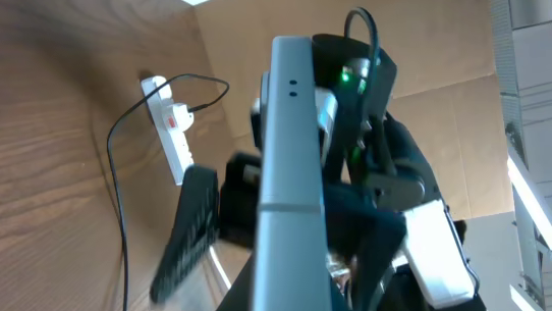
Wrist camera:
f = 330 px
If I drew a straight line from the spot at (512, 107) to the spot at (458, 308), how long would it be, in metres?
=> about 3.327 metres
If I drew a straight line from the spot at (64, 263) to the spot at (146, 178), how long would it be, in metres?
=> about 0.198 metres
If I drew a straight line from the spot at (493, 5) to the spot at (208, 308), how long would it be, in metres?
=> about 3.562 metres
